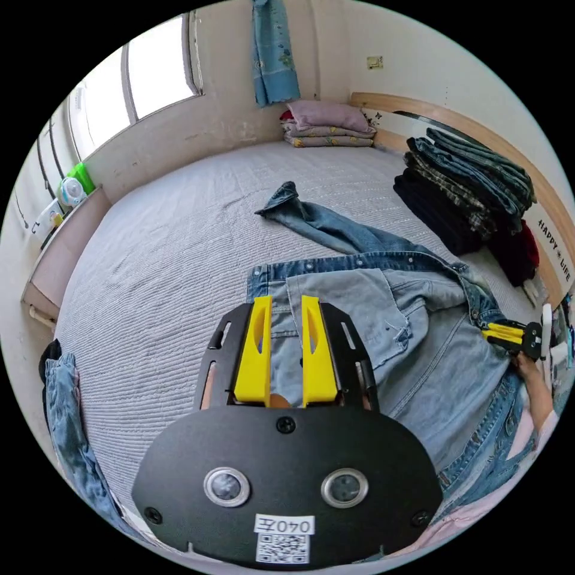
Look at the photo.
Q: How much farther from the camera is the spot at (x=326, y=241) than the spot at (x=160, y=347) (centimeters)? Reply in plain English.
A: That's about 11.0 cm.
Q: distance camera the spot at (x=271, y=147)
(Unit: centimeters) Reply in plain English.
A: I'd say 100.6 cm.
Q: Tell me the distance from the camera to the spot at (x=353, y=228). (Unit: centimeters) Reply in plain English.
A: It's roughly 37.2 cm from the lens.
